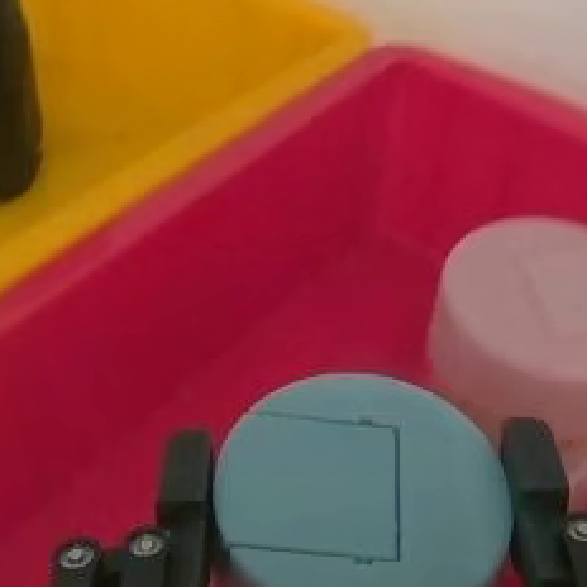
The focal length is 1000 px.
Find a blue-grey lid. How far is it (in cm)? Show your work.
Pixel: (365, 517)
Edges: (216, 502), (507, 502)
Size in pixels = 507 − 216 = 291 px
True size ≈ 4.6 cm
Depth = focal length × true size / size in pixels = 1000 × 4.6 / 291 = 15.8 cm
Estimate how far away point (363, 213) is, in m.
0.34
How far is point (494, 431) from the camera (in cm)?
21.2
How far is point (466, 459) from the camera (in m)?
0.16
